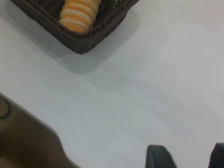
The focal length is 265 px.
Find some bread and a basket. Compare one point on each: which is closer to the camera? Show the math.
Bread: pixel (79, 10), depth ≈ 46.8 cm
Basket: pixel (89, 37), depth ≈ 42.2 cm
Compare the depths: 42.2 < 46.8
Closer to the camera: basket
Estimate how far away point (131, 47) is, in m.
0.514
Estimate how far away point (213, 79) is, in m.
0.491
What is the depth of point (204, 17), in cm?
55.4
